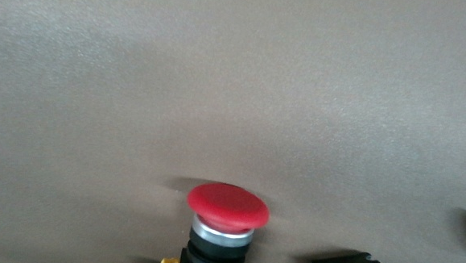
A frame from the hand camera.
From the lens, the red button is about 13.8 cm away.
The real width of the red button is roughly 3.7 cm.
